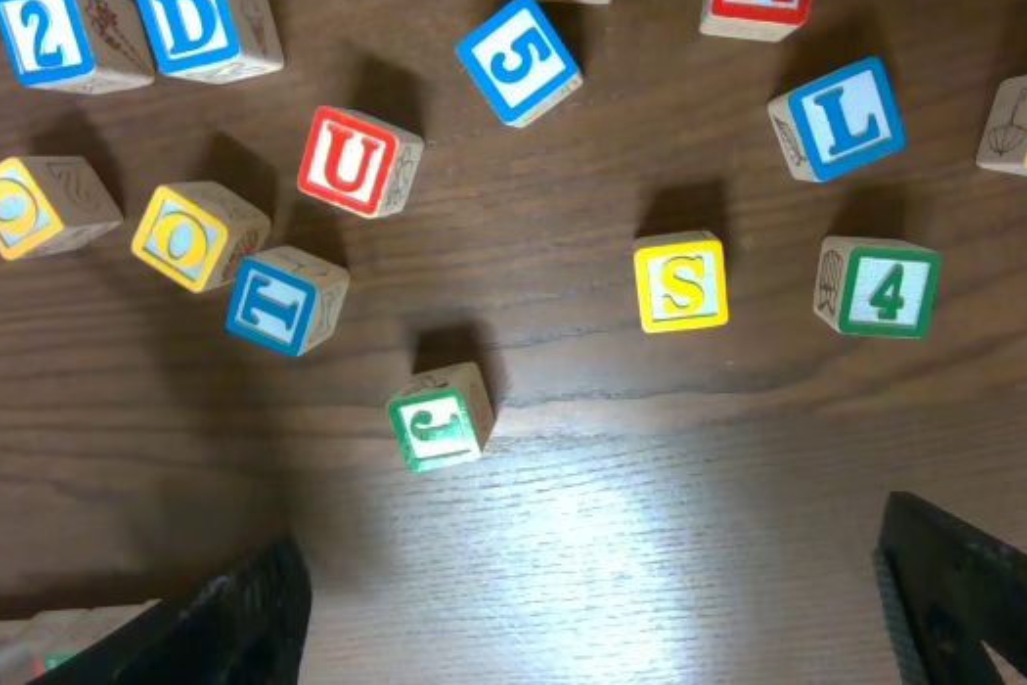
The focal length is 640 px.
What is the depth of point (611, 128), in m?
0.236
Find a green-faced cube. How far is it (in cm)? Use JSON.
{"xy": [879, 273], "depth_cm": 21.2}
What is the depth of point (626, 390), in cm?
26.2
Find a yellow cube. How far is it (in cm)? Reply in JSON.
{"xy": [679, 261], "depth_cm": 21.6}
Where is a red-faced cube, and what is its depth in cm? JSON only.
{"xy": [362, 157], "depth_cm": 21.6}
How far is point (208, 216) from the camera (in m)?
0.225
